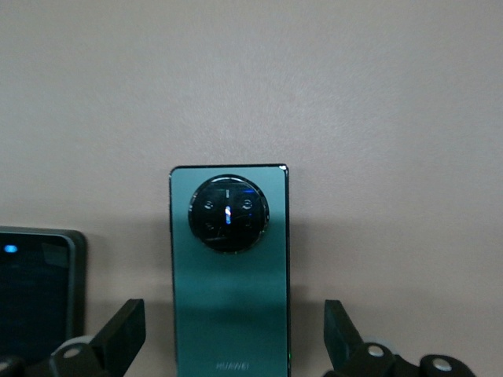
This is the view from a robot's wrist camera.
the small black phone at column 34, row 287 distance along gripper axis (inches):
0.6
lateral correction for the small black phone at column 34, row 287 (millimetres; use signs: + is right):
-120
